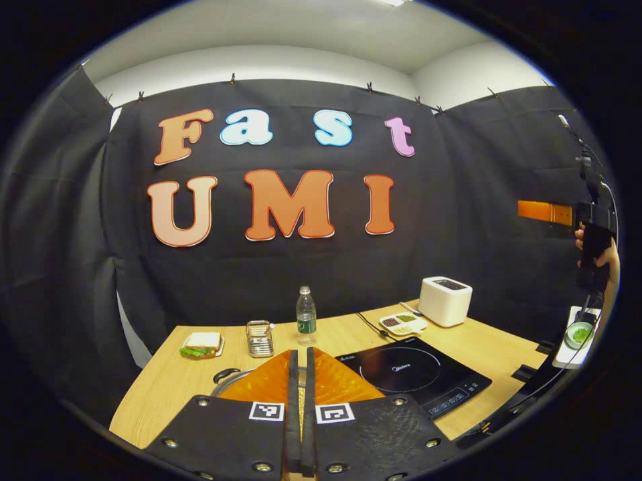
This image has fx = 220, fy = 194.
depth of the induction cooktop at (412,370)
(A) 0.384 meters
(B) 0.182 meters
A
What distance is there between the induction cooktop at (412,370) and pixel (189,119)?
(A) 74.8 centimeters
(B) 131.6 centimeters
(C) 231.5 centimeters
B
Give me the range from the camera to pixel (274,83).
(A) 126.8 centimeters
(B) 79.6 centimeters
B
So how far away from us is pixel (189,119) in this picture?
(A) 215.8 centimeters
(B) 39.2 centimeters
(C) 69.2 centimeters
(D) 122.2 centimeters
C
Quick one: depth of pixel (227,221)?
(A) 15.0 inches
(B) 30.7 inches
B
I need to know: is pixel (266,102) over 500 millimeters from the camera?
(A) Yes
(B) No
A
